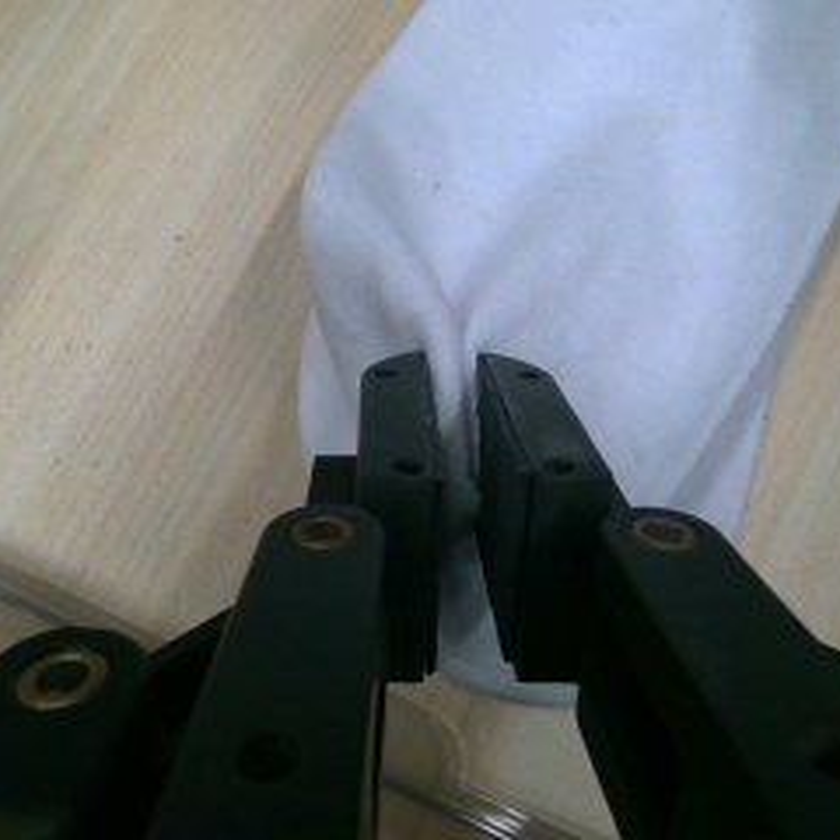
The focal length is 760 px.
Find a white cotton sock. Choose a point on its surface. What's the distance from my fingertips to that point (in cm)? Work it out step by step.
Where the fingertips would meet: at (463, 470), depth ≈ 11.4 cm
White cotton sock: at (582, 176), depth ≈ 12.7 cm
Ahead = object depth - fingertip depth = 12.7 - 11.4 = 1.3 cm
Right of the fingertips ≈ 2.1 cm
Down from the fingertips ≈ -4.8 cm
Straight-line distance = √(ahead² + right² + down²) = √(1.3² + 2.1² + (-4.8)²) = 5.4 cm
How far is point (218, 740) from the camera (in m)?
0.051
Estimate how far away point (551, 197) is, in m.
0.126
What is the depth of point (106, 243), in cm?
13.8
